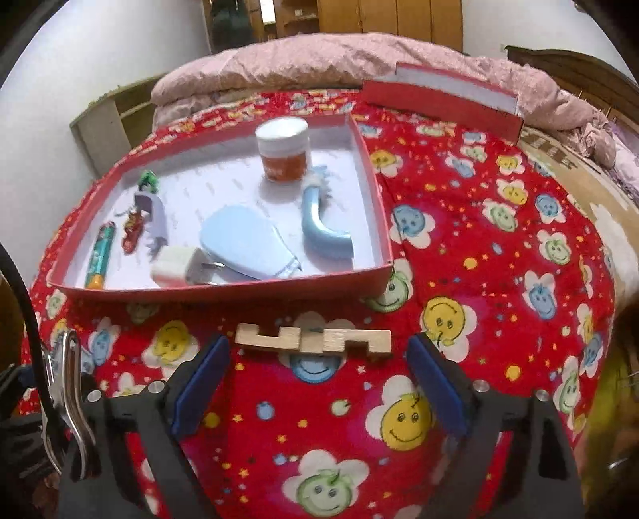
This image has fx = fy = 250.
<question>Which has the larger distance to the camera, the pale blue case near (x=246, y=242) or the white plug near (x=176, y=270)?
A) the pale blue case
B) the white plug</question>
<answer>A</answer>
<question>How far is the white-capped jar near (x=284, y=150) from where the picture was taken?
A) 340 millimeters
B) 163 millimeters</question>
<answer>B</answer>
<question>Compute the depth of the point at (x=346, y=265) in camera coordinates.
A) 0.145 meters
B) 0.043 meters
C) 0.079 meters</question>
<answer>A</answer>
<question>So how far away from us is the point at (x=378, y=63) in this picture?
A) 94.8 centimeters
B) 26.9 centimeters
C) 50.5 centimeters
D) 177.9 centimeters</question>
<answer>C</answer>
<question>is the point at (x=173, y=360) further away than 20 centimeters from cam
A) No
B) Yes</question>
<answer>A</answer>
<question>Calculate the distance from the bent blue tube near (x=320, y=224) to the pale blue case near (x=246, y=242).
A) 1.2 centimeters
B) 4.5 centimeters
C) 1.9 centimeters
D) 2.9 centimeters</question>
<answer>B</answer>
